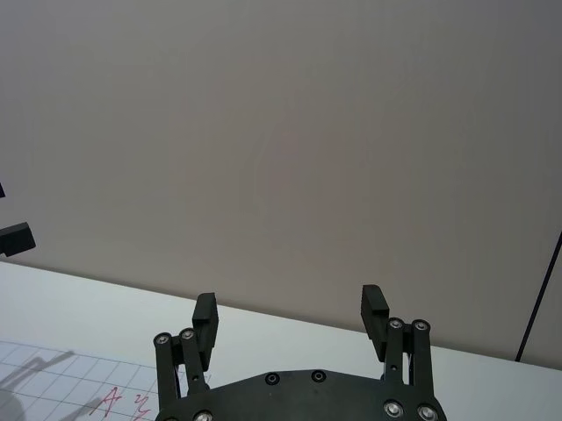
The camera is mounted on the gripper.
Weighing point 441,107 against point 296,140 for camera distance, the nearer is point 441,107.
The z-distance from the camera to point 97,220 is 504 millimetres.
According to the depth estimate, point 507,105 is 291 millimetres from the camera.
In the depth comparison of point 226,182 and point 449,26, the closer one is point 449,26.
